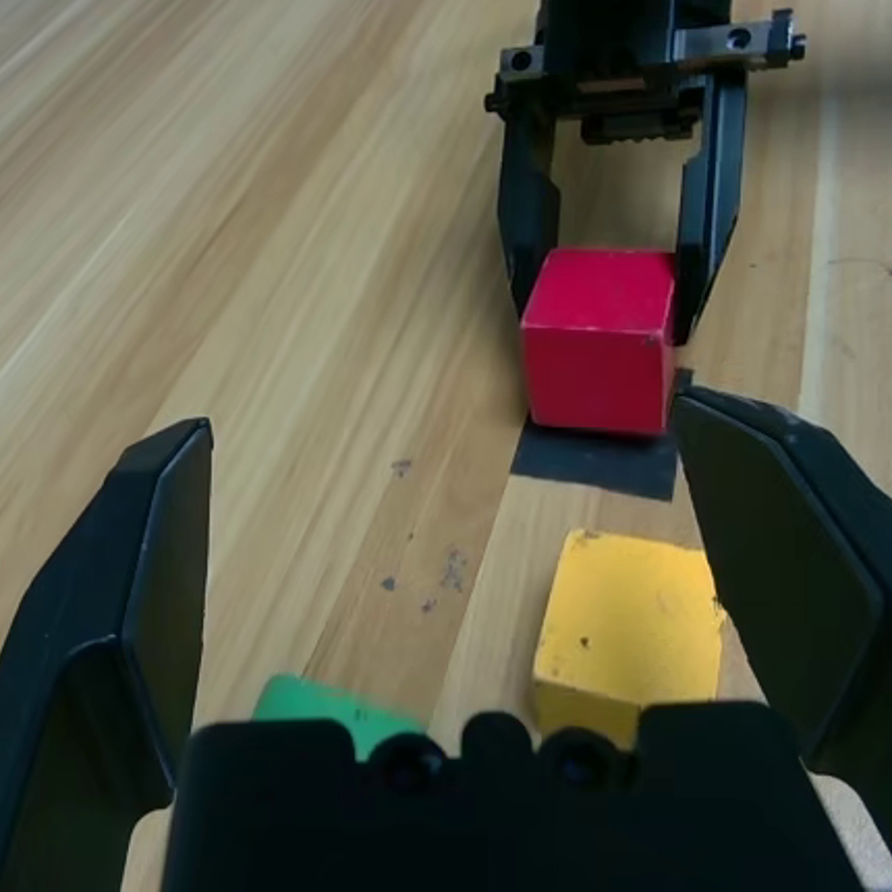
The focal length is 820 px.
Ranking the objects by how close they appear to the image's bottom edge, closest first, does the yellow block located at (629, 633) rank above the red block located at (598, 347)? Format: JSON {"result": "yes"}
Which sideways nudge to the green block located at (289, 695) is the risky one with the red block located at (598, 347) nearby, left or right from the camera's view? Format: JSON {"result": "right"}
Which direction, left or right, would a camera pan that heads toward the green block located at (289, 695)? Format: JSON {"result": "left"}
